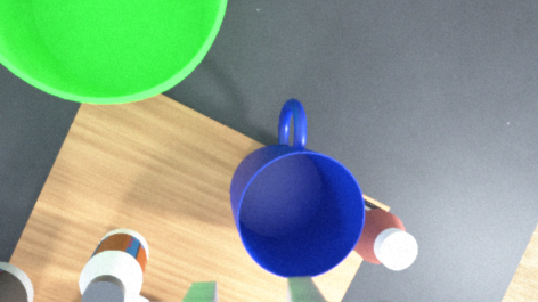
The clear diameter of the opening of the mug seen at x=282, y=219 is 98 millimeters.
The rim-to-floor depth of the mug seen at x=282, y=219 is 98 millimeters.
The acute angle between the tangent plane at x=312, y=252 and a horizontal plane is 88 deg.
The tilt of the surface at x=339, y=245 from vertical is 1 deg.
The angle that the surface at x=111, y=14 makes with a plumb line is 90 deg.
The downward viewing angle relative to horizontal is 78 deg.
